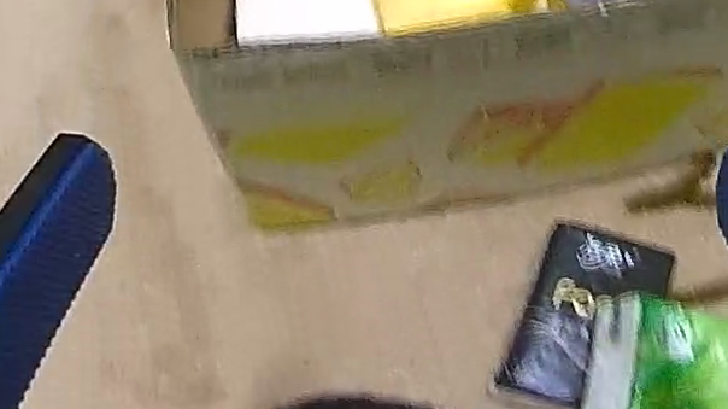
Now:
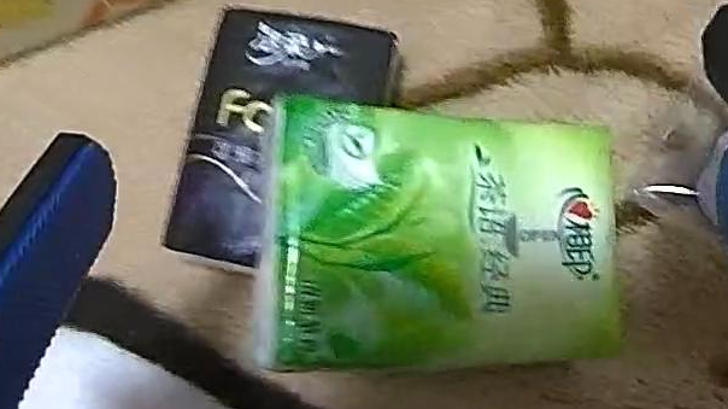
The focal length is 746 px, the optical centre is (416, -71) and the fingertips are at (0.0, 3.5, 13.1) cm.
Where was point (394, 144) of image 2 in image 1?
[701, 334]
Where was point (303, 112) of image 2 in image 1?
[653, 308]
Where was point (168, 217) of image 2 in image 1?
[501, 365]
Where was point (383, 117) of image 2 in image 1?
[694, 315]
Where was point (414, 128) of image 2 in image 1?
[710, 324]
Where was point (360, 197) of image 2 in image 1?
[681, 366]
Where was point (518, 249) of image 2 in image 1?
out of view
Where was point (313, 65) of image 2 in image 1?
[624, 272]
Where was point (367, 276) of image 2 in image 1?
out of view
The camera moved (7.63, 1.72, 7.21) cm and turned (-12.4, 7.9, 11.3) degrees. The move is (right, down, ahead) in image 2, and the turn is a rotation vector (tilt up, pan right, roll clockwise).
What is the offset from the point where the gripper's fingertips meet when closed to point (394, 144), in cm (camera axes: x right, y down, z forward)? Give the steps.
Match in image 1: (701, 334)
Lens distortion: too large to triangulate
Depth by eye ~ 13.8 cm
Right of the camera = (x - centre x) * depth / focal length = (394 - 416) * 13.8 / 746 = -0.4 cm
Down from the camera = (y - centre y) * depth / focal length = (144 - (-71)) * 13.8 / 746 = 4.0 cm
From the fingertips = (right, down, depth) - fingertips = (-0.4, 4.0, 13.8) - (0.0, 3.5, 13.1) = (-0.4, 0.5, 0.7) cm
If I closed now, would that point be between the fingertips? maybe
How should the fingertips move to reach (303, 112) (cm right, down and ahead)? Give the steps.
Match in image 1: (653, 308)
Lens distortion: too large to triangulate
Depth by eye ~ 13.6 cm
Right of the camera = (x - centre x) * depth / focal length = (303 - 416) * 13.6 / 746 = -2.1 cm
Down from the camera = (y - centre y) * depth / focal length = (112 - (-71)) * 13.6 / 746 = 3.3 cm
From the fingertips = (right, down, depth) - fingertips = (-2.1, 3.3, 13.6) - (0.0, 3.5, 13.1) = (-2.1, -0.2, 0.5) cm
If I closed now, would that point be between the fingertips? maybe
